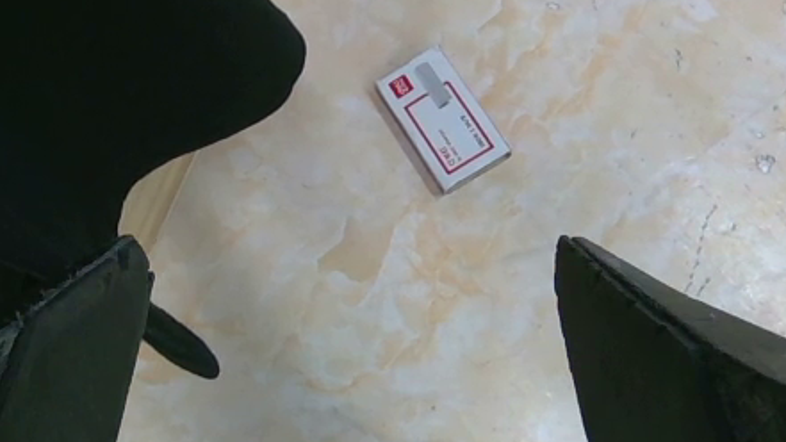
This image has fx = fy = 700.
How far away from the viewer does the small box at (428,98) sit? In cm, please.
About 35.3 cm
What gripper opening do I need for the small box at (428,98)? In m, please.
About 0.038 m
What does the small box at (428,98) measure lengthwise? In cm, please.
About 6.7 cm
